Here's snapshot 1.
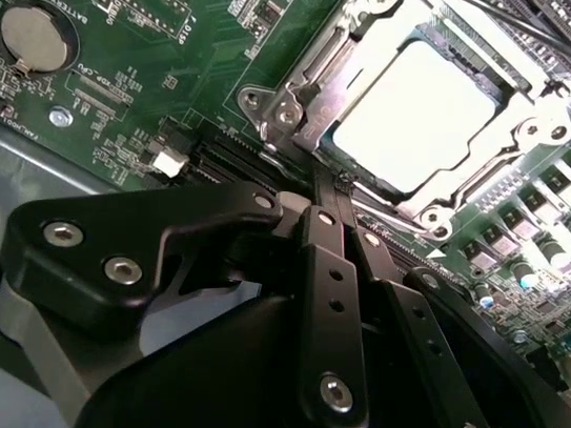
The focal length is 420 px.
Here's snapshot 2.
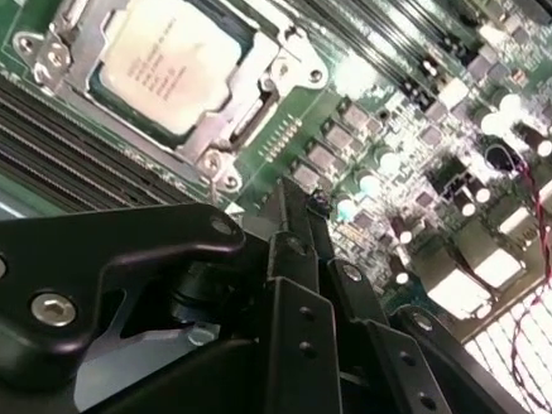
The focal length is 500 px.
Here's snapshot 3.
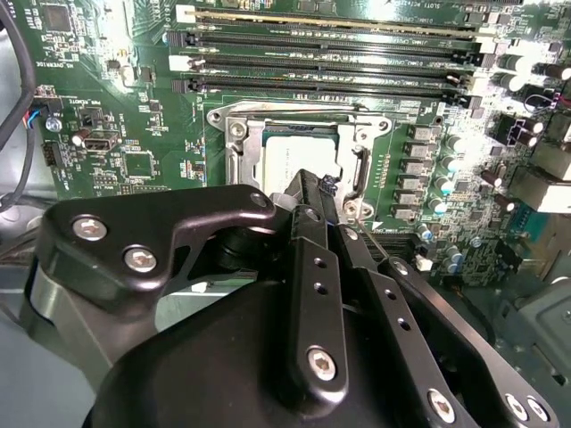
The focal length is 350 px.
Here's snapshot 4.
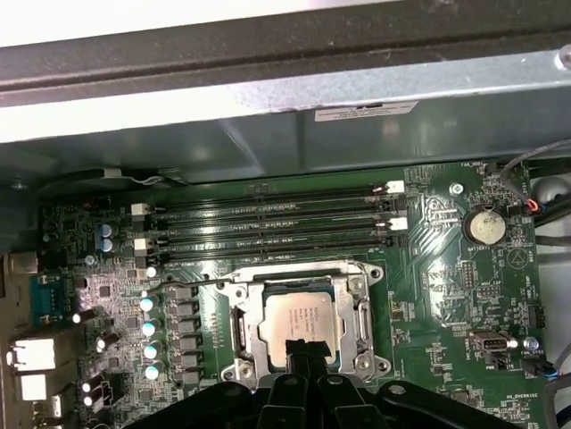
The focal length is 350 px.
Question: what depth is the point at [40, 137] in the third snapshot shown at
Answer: The point at [40, 137] in the third snapshot shown sits about 0.201 meters away.

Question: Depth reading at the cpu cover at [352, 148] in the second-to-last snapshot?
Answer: I'd estimate 0.200 meters.

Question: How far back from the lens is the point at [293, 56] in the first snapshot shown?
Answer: Around 0.135 meters.

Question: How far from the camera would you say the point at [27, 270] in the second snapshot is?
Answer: 0.073 meters.

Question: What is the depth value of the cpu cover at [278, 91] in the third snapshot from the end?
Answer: Looks like 0.194 meters.

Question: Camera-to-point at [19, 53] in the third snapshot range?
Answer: 0.166 meters, roughly.

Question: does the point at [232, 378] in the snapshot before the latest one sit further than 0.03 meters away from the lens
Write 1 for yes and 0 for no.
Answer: 1

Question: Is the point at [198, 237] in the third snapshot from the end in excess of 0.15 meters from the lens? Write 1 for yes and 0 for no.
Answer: 0

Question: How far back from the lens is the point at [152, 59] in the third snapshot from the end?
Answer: Roughly 0.183 meters.

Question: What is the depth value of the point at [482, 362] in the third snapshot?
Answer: Its depth is about 0.084 meters.

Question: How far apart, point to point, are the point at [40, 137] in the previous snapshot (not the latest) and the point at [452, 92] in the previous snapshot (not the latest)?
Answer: 0.232 meters

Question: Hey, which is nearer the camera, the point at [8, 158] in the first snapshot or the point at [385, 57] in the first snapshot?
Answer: That would be the point at [385, 57] in the first snapshot.

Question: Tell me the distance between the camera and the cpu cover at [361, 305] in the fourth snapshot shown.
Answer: About 0.206 meters from the camera.

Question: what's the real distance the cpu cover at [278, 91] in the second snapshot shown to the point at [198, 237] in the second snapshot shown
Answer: I'd say 0.106 meters.

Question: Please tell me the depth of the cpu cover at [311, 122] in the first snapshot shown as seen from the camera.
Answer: I'd estimate 0.140 meters.

